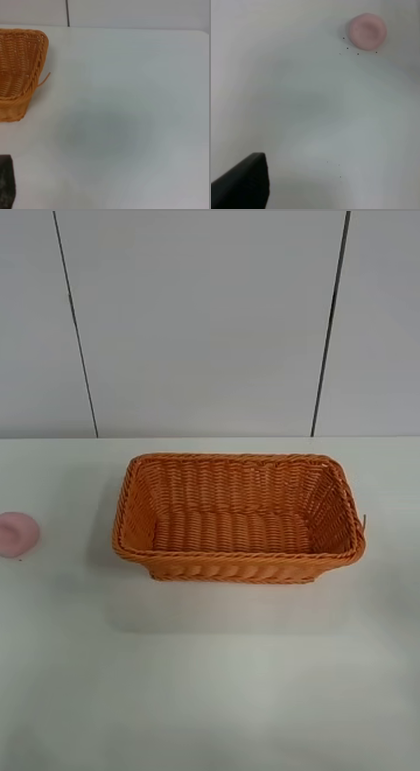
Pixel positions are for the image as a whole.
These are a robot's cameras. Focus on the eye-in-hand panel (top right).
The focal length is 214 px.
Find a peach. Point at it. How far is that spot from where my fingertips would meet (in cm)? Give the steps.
Where the fingertips would meet: at (355, 167), depth ≈ 11.7 cm
Peach: at (367, 29), depth ≈ 43.9 cm
Forward = object depth − fingertip depth = 43.9 − 11.7 = 32.2 cm
Right of the fingertips ≈ 3.9 cm
Down from the fingertips ≈ -17.2 cm
Total distance = √(forward² + right² + down²) = √(32.2² + 3.9² + (-17.2)²) = 36.7 cm
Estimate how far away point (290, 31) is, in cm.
47.6
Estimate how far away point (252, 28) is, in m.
0.48
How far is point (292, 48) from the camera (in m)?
0.45
